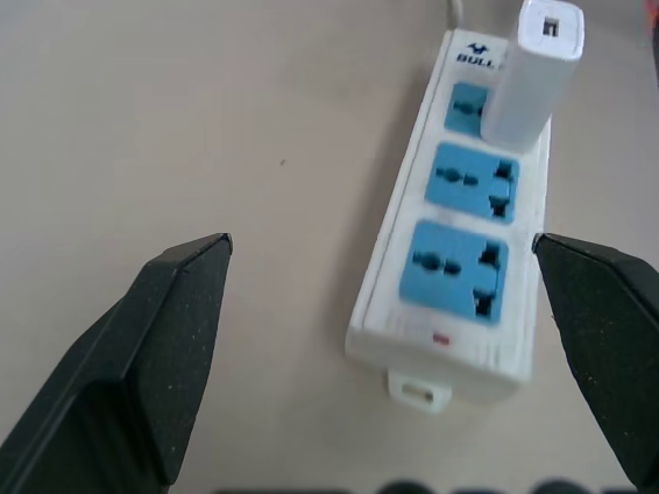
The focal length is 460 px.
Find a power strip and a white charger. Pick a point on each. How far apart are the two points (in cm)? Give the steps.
Power strip: at (445, 316), depth ≈ 15.8 cm
White charger: at (545, 44), depth ≈ 15.9 cm
Offset in the image plane ≈ 10.1 cm
Depth offset = 15.9 - 15.8 = 0.1 cm
Distance = √(offset in the image plane² + depth offset²) = √(10.1² + 0.1²) = 10.1 cm
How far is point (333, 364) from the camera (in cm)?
17.8
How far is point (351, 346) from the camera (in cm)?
17.0
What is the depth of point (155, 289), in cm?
7.0
